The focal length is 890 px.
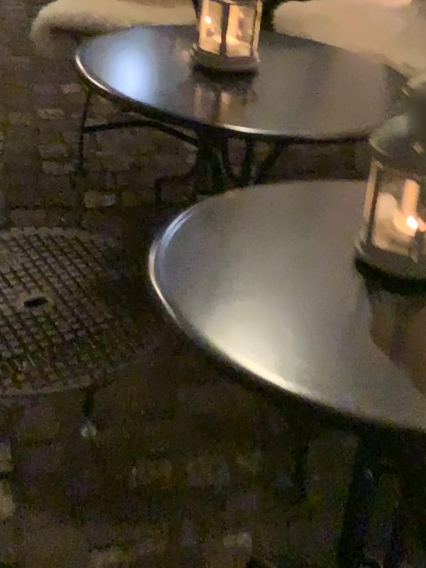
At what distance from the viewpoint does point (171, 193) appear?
105 inches

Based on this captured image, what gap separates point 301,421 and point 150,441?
0.31 m

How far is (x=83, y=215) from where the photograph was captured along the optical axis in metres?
2.57

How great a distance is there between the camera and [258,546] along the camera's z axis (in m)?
1.57

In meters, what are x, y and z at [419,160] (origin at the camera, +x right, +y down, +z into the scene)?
(0.20, -0.12, 0.88)

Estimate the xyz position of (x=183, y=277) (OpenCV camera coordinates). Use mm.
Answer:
(-30, -6, 910)

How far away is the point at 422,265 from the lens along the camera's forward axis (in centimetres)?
92

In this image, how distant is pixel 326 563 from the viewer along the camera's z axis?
151 cm

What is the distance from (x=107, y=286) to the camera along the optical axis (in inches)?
90.1

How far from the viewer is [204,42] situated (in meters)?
1.47

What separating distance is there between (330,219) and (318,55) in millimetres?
673

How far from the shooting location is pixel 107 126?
3032mm

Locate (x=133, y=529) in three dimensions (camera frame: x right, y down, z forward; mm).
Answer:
(-142, 441, 1611)

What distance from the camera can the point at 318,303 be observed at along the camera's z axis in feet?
2.85

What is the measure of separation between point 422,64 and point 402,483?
1.06 metres
